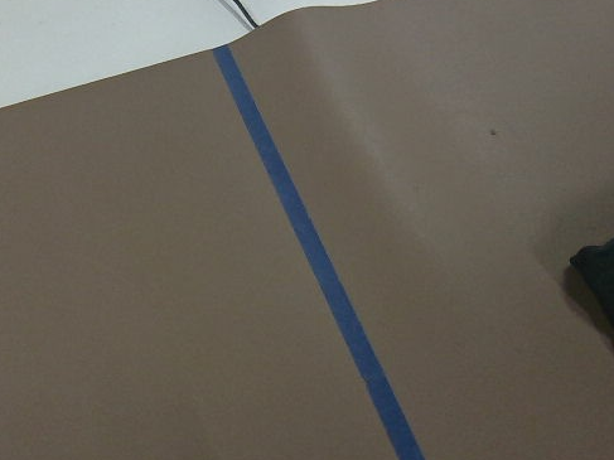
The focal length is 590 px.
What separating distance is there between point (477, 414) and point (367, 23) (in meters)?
0.234

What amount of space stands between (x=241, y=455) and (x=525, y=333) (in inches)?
5.49

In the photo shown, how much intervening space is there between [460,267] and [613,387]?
82mm

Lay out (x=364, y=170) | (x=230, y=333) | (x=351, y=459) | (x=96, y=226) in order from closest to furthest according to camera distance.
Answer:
(x=351, y=459) → (x=230, y=333) → (x=96, y=226) → (x=364, y=170)

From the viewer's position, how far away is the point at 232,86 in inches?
13.18

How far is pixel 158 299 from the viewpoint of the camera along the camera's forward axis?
0.276 meters

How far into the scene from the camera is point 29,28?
1.602 ft

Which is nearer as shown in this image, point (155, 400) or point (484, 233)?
point (155, 400)

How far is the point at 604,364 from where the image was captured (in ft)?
0.893

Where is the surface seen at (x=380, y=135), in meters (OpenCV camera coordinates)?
(0.040, -0.052, 0.324)

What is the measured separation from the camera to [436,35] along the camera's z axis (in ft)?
1.180

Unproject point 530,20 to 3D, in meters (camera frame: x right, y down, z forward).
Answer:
(0.138, -0.130, 0.369)

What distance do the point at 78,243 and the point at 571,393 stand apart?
0.786 ft

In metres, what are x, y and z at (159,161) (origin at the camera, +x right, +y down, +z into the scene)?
(-0.079, -0.037, 0.310)

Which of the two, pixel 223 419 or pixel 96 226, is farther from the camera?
pixel 96 226

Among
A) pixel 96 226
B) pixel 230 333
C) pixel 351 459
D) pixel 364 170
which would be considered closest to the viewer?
pixel 351 459

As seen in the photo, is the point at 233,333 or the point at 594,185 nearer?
the point at 233,333

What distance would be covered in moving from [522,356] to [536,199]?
0.085 meters

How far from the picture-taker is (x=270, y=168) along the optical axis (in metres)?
0.311

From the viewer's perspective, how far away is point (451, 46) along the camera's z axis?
0.357 m

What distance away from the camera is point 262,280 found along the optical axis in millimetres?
282

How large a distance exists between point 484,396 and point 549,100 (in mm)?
177

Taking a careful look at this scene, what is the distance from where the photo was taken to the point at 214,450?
247 millimetres
